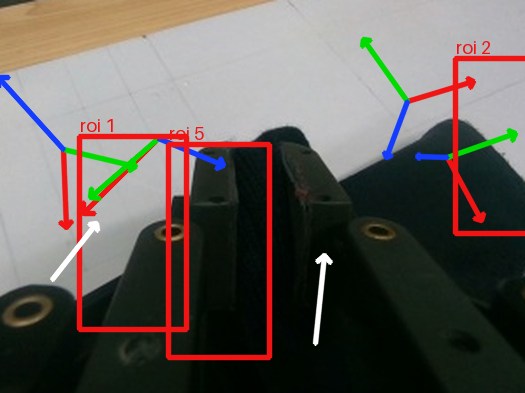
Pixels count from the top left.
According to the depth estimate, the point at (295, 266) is 9.3 centimetres from the camera.
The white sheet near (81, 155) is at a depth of 21.2 centimetres.
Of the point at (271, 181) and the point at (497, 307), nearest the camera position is the point at (497, 307).
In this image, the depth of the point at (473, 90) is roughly 28.7 centimetres.
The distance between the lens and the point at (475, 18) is 33.1 centimetres.
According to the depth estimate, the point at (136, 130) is 22.6 centimetres from the camera.
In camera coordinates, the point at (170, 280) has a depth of 6.3 centimetres.
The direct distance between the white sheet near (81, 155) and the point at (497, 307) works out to 20.9 centimetres.
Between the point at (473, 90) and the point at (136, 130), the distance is 24.0 centimetres.
